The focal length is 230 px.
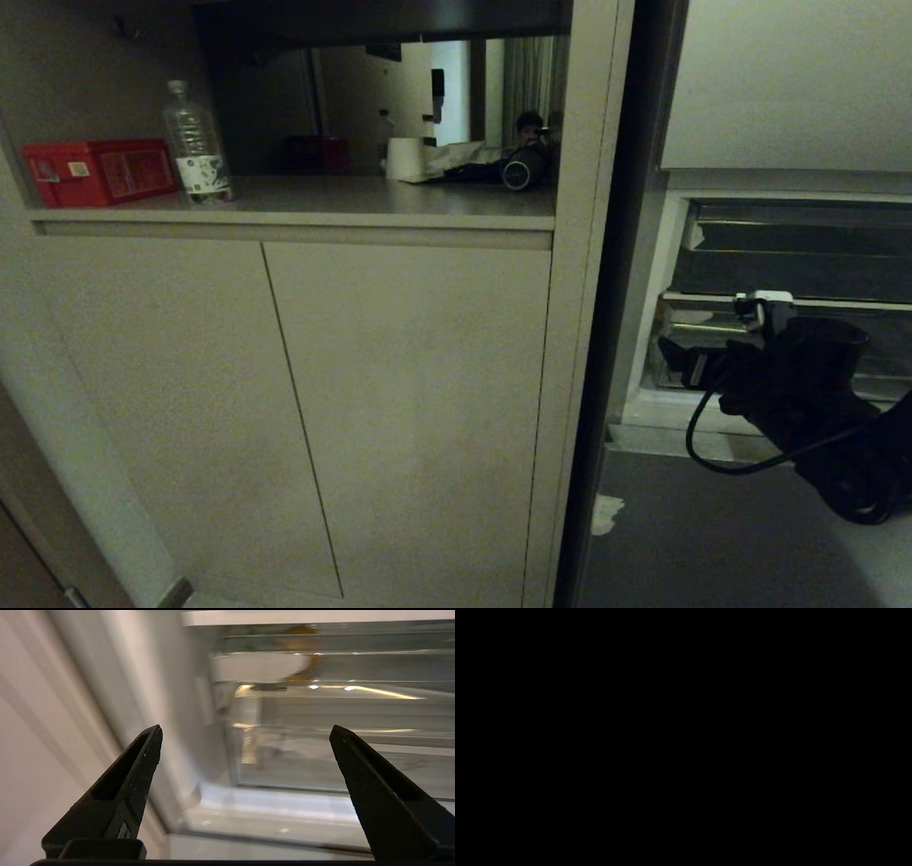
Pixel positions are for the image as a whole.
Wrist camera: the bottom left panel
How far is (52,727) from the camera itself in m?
0.208

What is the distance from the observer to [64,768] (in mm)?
237

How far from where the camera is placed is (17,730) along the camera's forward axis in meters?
0.209

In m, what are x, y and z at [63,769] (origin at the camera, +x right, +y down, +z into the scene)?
(-0.173, 0.032, 0.237)

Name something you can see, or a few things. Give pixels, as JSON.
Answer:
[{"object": "clear bin wall", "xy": [319, 759]}]

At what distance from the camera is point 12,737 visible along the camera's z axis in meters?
0.214

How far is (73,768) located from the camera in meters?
0.238

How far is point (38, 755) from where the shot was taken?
0.226 metres

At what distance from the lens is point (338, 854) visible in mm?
232

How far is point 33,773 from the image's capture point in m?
0.237

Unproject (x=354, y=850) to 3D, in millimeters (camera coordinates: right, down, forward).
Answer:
(128, 113, 230)
